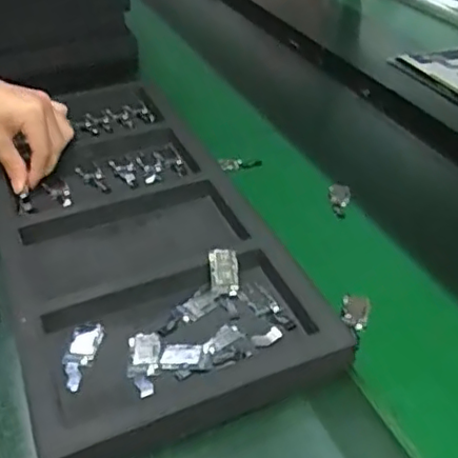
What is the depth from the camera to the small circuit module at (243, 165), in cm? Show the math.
Edges: (219, 165), (262, 163)
Actual size parallel to the image plane ≈ 4.9 cm
Size in the image = sqrt((262 - 219)^2 + (165 - 163)^2) = 43 px
Focal length ≈ 640 px
Distance from the camera = focal length * actual size / size in the image = 640 * 4.9 / 43 = 72.9 cm
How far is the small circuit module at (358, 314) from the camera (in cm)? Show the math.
Edges: (356, 295), (356, 332)
Actual size parallel to the image plane ≈ 3.1 cm
Size in the image = 332 - 295 = 37 px
Distance from the camera = focal length * actual size / size in the image = 640 * 3.1 / 37 = 53.6 cm
